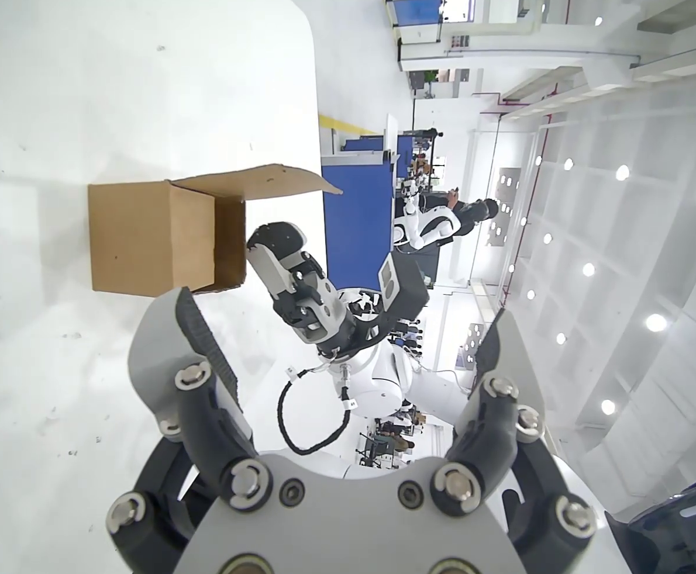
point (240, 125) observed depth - 0.37 m.
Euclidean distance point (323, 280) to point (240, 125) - 0.25 m.
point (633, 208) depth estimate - 4.94 m.
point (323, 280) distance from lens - 0.31 m.
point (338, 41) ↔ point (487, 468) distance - 3.64 m.
